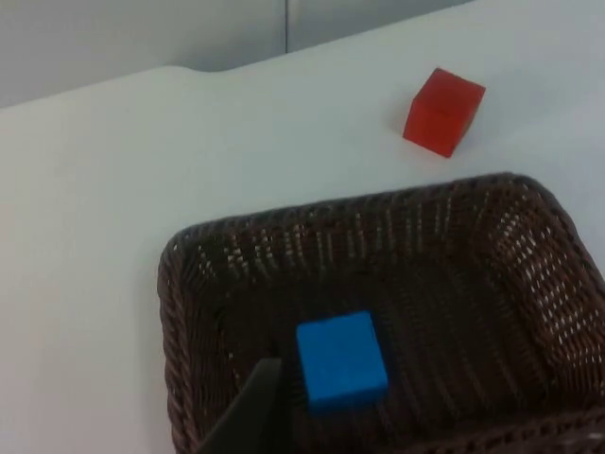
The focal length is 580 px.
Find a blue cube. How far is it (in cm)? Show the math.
Position in the image: (338, 349)
Endpoints: (334, 318), (350, 406)
Size in pixels = √((350 - 334)² + (406 - 318)²) = 89 px
True size ≈ 5.8 cm
Depth = focal length × true size / size in pixels = 580 × 5.8 / 89 = 37.8 cm
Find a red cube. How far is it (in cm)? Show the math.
Position in the image: (446, 104)
Endpoints: (425, 146), (458, 76)
Size in pixels = √((458 - 425)² + (146 - 76)²) = 77 px
True size ≈ 6.6 cm
Depth = focal length × true size / size in pixels = 580 × 6.6 / 77 = 49.7 cm
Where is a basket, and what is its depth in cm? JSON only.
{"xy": [474, 273], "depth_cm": 45.8}
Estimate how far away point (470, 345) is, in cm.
42.5
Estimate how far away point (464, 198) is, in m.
0.434
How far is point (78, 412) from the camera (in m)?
0.401
